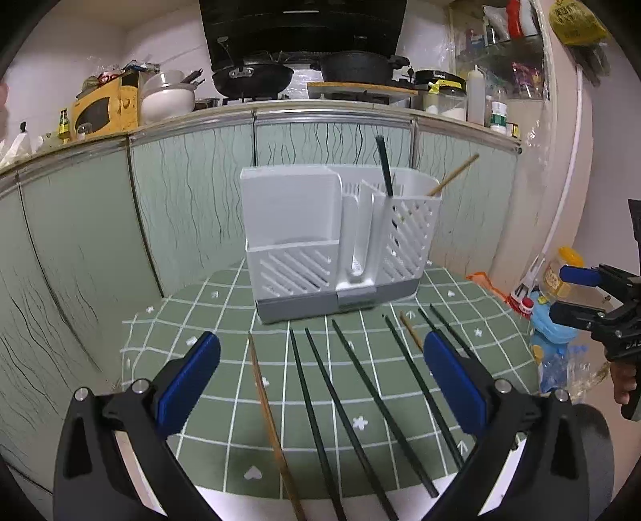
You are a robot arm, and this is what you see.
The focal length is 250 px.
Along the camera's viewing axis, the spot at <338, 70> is 69.7 centimetres out.
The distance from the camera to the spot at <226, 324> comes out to 30.6 centimetres.
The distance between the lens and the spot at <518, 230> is 67.7 centimetres.
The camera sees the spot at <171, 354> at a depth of 24.8 centimetres.
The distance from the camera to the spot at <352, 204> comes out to 26.0 centimetres.
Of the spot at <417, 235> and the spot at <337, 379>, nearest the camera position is the spot at <337, 379>.
